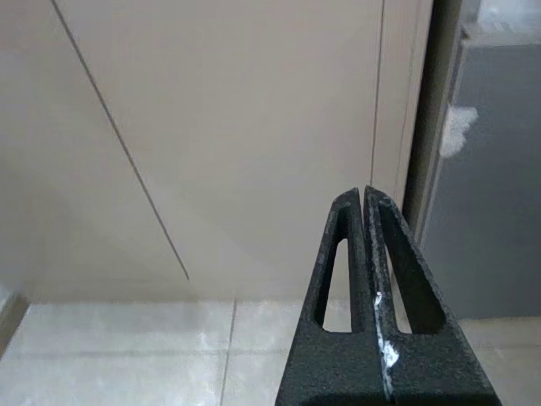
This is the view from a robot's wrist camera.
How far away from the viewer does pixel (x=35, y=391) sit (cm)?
109.4 centimeters
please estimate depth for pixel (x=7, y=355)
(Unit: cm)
116.8 centimeters
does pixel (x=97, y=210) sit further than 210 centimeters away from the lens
no
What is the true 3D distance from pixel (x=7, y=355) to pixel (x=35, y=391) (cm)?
14.1 centimeters
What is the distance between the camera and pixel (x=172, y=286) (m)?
1.167 meters
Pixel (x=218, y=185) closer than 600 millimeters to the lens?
no
